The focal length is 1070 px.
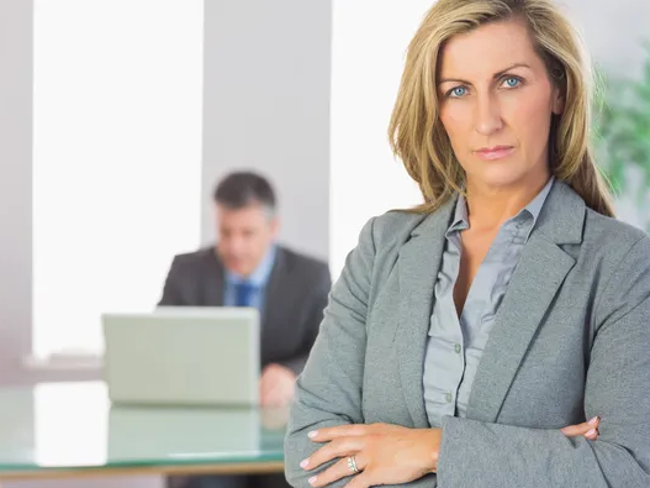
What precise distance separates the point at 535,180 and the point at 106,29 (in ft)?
15.4

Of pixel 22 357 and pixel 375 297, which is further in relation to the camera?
pixel 22 357

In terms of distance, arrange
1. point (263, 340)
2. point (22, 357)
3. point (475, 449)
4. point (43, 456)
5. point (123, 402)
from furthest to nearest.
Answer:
point (22, 357) > point (263, 340) > point (123, 402) > point (43, 456) > point (475, 449)

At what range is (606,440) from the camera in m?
1.49

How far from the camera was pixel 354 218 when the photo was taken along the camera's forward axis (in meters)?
6.12

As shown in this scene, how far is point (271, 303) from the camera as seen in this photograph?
4.62m

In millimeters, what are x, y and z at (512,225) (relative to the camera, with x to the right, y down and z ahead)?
(295, -29, 1681)

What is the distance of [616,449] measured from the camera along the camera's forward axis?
4.87 ft

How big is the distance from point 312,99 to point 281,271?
1586mm

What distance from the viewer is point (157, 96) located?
5944 mm

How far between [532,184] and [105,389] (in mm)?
3024

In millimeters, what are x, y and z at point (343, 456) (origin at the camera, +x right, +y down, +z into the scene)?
(29, 330, 1664)

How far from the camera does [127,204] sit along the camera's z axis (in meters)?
5.94

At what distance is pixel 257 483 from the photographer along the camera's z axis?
4381 mm

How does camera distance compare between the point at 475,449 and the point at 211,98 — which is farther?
the point at 211,98

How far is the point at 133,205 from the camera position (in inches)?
234

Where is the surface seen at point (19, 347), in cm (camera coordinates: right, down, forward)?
(-168, 57, 585)

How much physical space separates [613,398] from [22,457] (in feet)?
6.60

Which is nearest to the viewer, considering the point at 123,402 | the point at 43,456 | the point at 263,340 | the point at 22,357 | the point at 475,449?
the point at 475,449

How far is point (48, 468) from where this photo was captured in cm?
294

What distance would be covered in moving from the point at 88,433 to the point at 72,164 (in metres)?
2.78

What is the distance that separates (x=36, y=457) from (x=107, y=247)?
3.03 m

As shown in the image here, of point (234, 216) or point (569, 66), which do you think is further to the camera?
point (234, 216)
